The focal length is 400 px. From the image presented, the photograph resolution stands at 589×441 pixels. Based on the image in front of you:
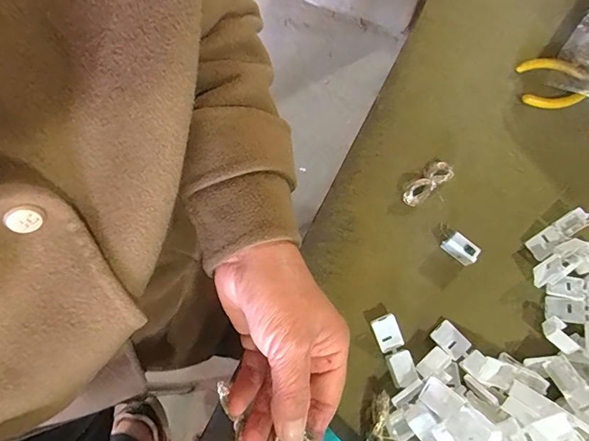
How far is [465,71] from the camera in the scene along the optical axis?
0.39 meters

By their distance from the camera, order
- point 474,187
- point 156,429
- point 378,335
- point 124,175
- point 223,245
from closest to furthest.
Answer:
1. point 124,175
2. point 223,245
3. point 378,335
4. point 474,187
5. point 156,429

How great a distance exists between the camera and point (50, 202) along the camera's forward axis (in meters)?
0.18

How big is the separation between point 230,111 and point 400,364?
22.1 cm

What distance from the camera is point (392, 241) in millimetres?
342

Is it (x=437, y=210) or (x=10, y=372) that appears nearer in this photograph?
(x=10, y=372)

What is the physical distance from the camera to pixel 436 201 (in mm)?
344

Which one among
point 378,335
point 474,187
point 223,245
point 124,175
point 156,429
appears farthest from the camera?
point 156,429

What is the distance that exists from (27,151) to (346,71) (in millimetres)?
1120

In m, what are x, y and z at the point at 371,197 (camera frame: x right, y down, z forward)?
(0.068, -0.020, 0.353)

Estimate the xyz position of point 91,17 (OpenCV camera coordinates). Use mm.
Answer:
(-86, -86, 172)

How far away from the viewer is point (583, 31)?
0.35 m

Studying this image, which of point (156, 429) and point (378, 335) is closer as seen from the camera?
point (378, 335)

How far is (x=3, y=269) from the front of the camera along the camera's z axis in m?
0.19

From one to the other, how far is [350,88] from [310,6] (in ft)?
0.94

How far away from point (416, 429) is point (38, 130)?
294mm

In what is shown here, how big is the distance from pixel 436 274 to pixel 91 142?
0.27m

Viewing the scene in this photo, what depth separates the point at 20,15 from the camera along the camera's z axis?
0.16m

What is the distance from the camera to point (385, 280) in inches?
13.21

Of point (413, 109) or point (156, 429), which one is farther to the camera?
point (156, 429)

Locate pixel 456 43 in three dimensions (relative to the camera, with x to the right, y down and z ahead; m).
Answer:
(0.161, -0.176, 0.399)

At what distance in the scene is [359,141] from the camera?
1.211ft

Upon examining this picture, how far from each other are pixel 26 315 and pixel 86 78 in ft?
0.40
